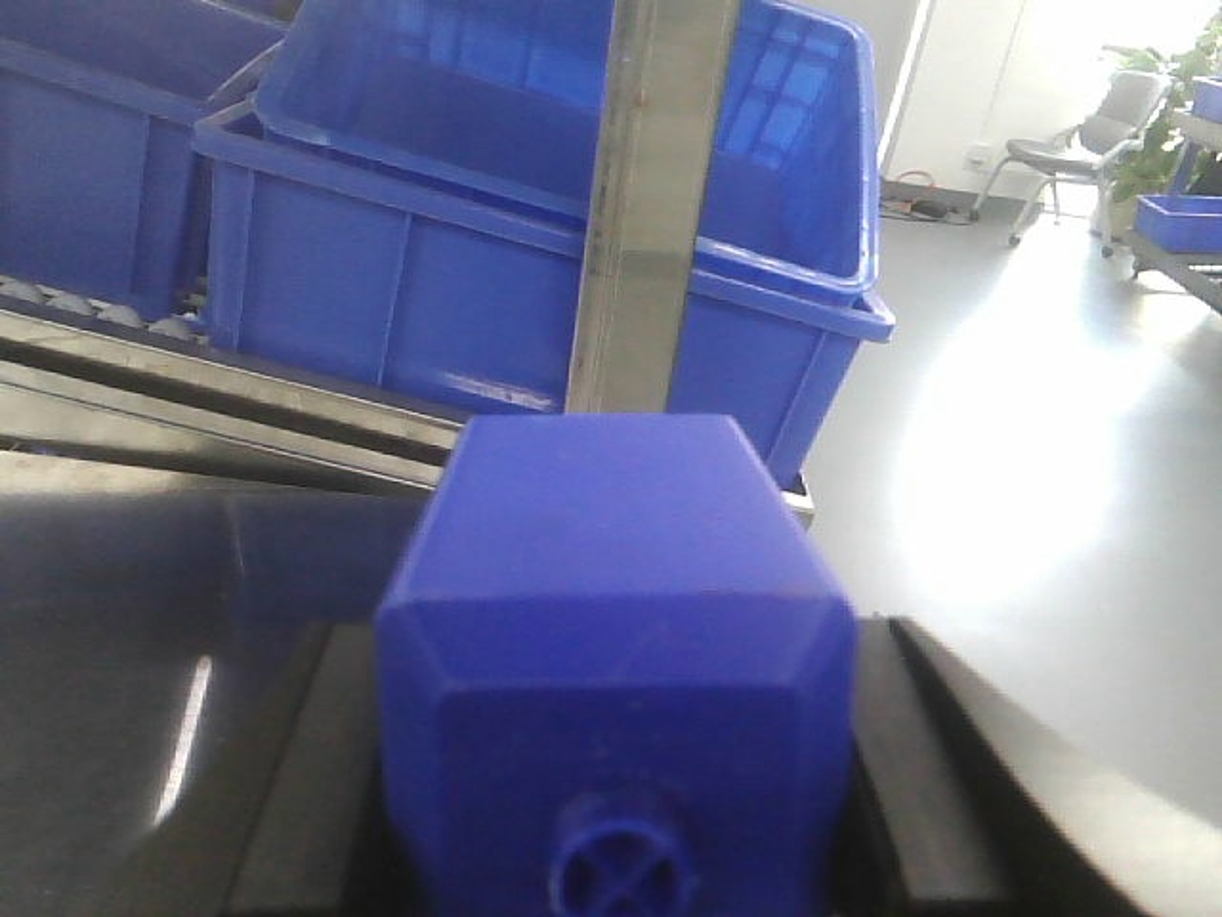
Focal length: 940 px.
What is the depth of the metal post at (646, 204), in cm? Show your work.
Actual size ≈ 6.2 cm
Edge pixels: (592, 196), (699, 212)
Apparent size = sqrt((699 - 592)^2 + (212 - 196)^2) = 108 px
Depth = focal length * actual size / apparent size = 940 * 6.2 / 108 = 54.0 cm
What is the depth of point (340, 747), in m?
0.08
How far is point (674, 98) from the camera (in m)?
0.51
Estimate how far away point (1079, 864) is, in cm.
6.4
